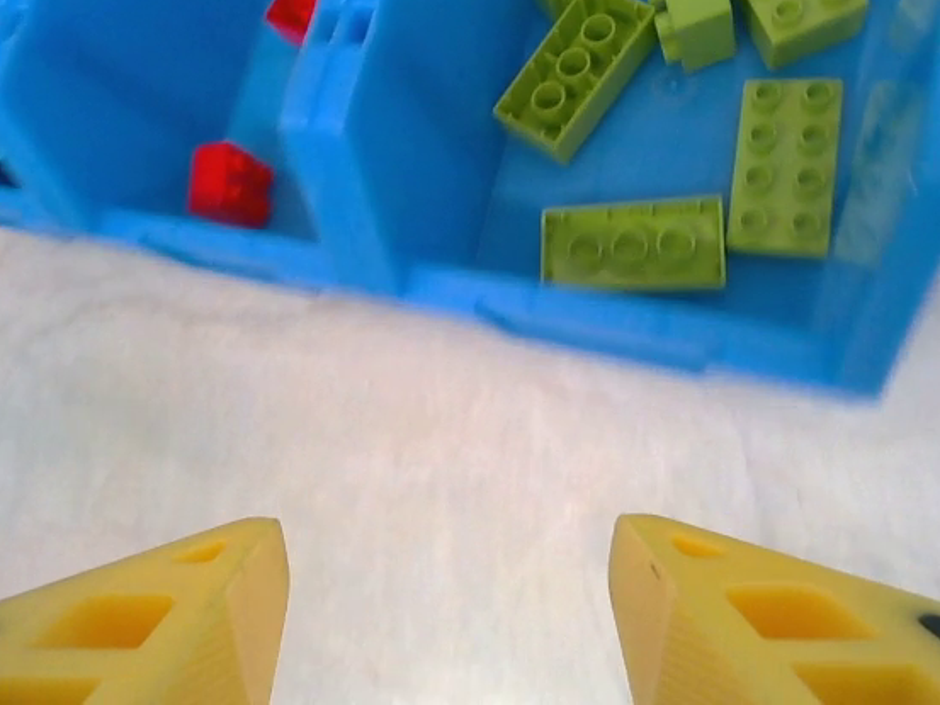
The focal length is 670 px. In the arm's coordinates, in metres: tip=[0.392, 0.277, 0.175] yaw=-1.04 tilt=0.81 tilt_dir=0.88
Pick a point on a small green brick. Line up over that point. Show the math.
Small green brick: at (789, 128)
Going straight down, the gripper lands at: (598, 519)
Offset right in the image ~ 0.078 m
Offset up in the image ~ 0.131 m
Image right, in the arm's axes = (cos(yaw), sin(yaw)) = (cos(-1.04), sin(-1.04)) = (0.506, -0.862)
Image up, in the arm's axes = (-sin(yaw), cos(yaw)) = (0.862, 0.506)
Move = offset right * image right + offset up * image up = 0.078 * (0.506, -0.862) + 0.131 * (0.862, 0.506) = (0.152, -0.001) m
New position = tip + move = (0.392, 0.277) + (0.152, -0.001) = (0.544, 0.276) m
Length of the move = sqrt(0.152**2 + (-0.001)**2) = 0.152 m
Lined up before moving (within 0.02 m)? 0.152 >= 0.02, so no
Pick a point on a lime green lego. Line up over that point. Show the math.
Lime green lego: at (808, 4)
Going straight down, the gripper lands at: (598, 519)
Offset right in the image ~ 0.090 m
Offset up in the image ~ 0.172 m
Image right, in the arm's axes = (cos(yaw), sin(yaw)) = (cos(-1.04), sin(-1.04)) = (0.506, -0.862)
Image up, in the arm's axes = (-sin(yaw), cos(yaw)) = (0.862, 0.506)
Move = offset right * image right + offset up * image up = 0.090 * (0.506, -0.862) + 0.172 * (0.862, 0.506) = (0.194, 0.009) m
New position = tip + move = (0.392, 0.277) + (0.194, 0.009) = (0.586, 0.286) m
Length of the move = sqrt(0.194**2 + 0.009**2) = 0.194 m
Lined up before moving (within 0.02 m)? 0.194 >= 0.02, so no
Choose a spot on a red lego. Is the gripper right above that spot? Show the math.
Red lego: at (230, 182)
Going straight down, the gripper lands at: (598, 519)
Offset right in the image ~ -0.148 m
Offset up in the image ~ 0.144 m
Image right, in the arm's axes = (cos(yaw), sin(yaw)) = (cos(-1.04), sin(-1.04)) = (0.506, -0.862)
Image up, in the arm's axes = (-sin(yaw), cos(yaw)) = (0.862, 0.506)
Move = offset right * image right + offset up * image up = -0.148 * (0.506, -0.862) + 0.144 * (0.862, 0.506) = (0.049, 0.200) m
New position = tip + move = (0.392, 0.277) + (0.049, 0.200) = (0.441, 0.477) m
Length of the move = sqrt(0.049**2 + 0.200**2) = 0.206 m
Lined up (within 0.02 m)? 0.206 >= 0.02, so no
